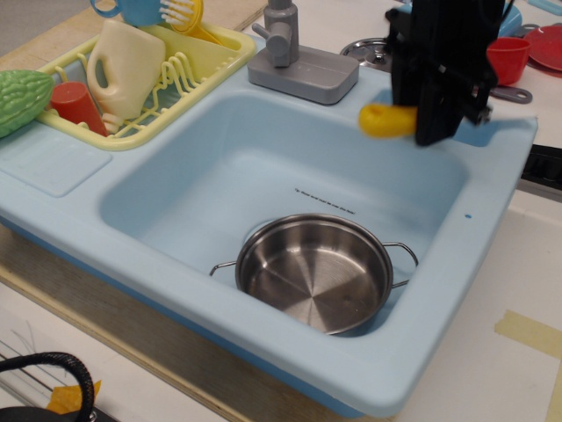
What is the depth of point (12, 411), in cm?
26.6
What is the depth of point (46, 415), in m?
0.26
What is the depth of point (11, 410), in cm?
26.6
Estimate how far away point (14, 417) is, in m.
0.26
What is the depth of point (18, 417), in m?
0.26
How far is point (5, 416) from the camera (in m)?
0.26
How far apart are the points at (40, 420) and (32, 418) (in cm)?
0.5
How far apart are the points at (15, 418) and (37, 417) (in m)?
0.01
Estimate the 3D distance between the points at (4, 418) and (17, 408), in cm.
0.7
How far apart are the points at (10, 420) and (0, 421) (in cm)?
0.5
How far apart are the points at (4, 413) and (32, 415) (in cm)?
1.4
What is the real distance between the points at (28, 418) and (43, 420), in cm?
0.8
